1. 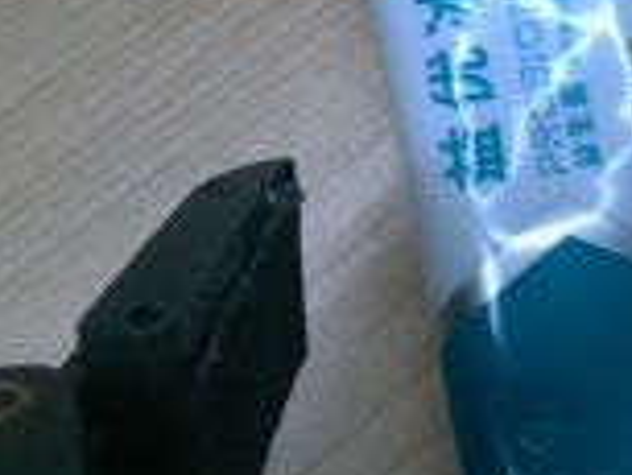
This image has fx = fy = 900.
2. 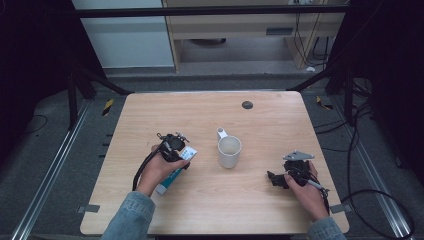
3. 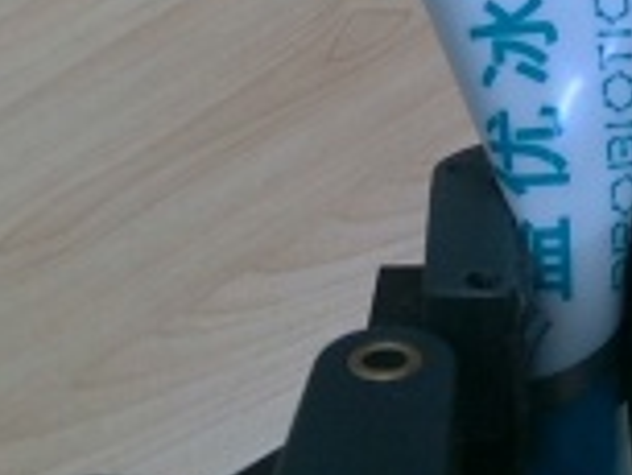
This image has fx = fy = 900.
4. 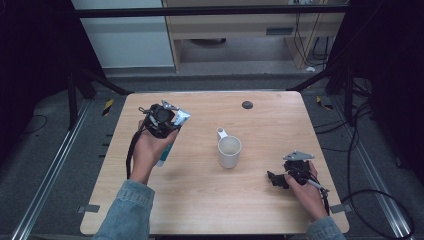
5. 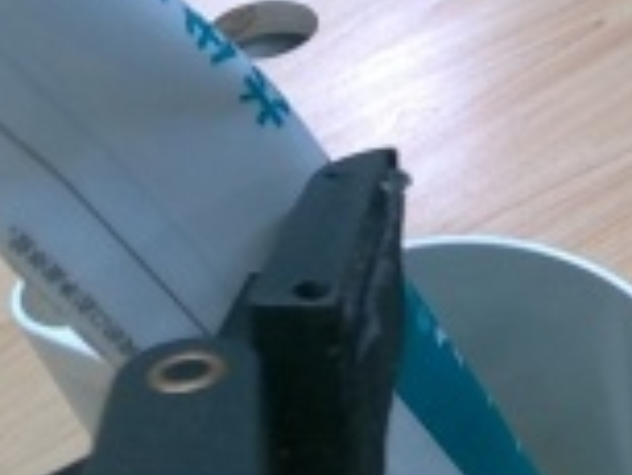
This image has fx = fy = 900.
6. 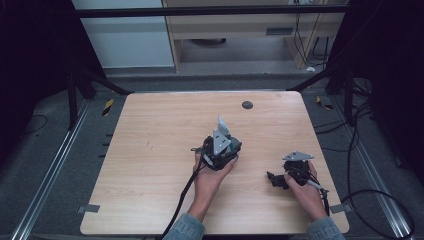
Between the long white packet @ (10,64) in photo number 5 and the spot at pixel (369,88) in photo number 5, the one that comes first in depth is the long white packet @ (10,64) in photo number 5.
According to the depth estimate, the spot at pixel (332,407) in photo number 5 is 0.073 meters from the camera.
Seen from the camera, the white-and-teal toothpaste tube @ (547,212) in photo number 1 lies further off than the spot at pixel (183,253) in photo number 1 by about 0.028 meters.
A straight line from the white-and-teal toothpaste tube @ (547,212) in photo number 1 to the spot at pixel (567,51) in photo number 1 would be 0.021 meters long.
